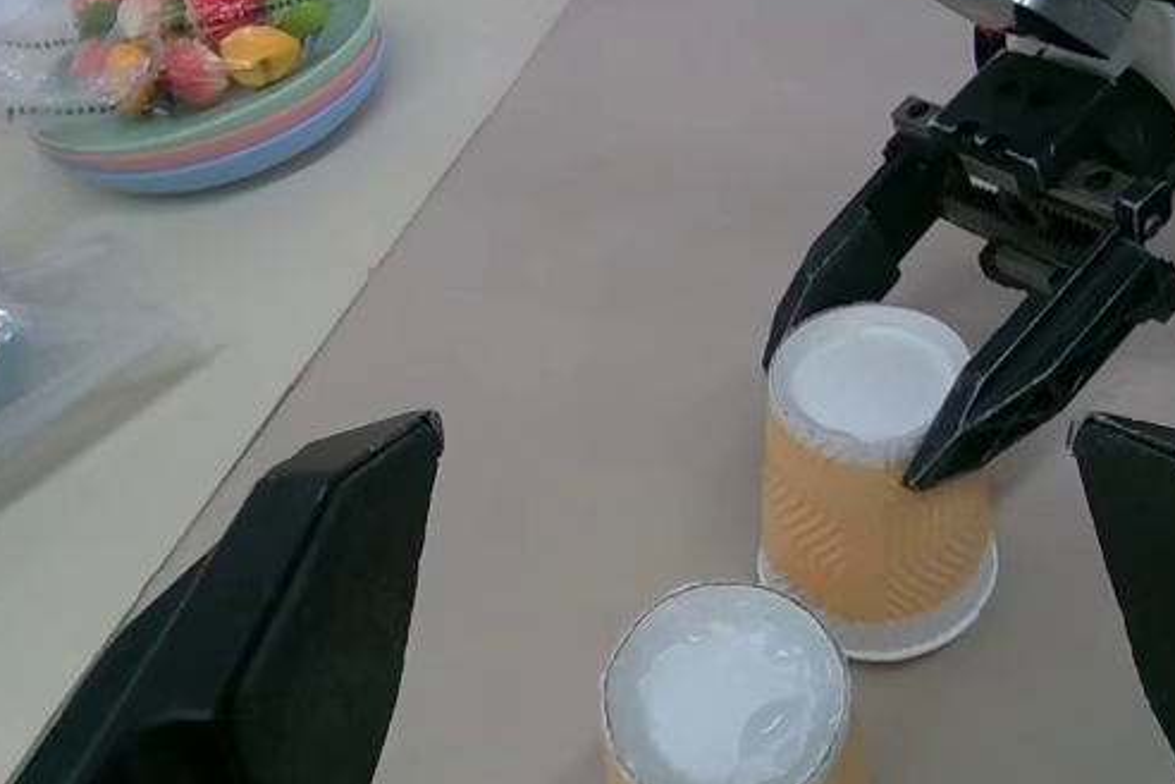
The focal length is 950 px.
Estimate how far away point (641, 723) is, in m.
0.183
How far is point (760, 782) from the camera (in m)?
0.172
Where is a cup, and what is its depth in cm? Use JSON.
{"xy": [894, 562], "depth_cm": 24.4}
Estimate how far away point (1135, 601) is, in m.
0.091
